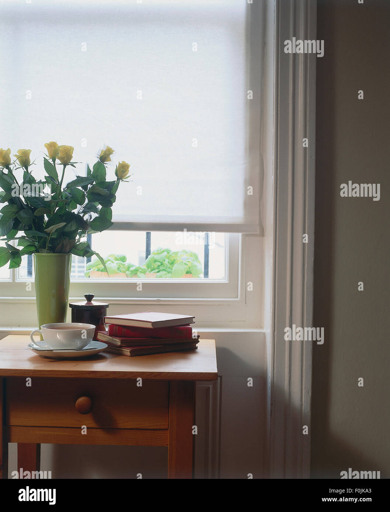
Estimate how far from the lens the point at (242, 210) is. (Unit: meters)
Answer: 1.57 m
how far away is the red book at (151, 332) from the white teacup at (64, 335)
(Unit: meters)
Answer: 0.19 m
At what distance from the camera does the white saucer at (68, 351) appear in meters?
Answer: 1.26 m
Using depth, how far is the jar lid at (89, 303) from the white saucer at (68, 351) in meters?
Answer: 0.19 m
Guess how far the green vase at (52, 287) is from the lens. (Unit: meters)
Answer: 1.39 m
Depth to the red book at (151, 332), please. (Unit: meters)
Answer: 1.33 m
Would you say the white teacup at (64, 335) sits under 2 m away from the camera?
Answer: yes
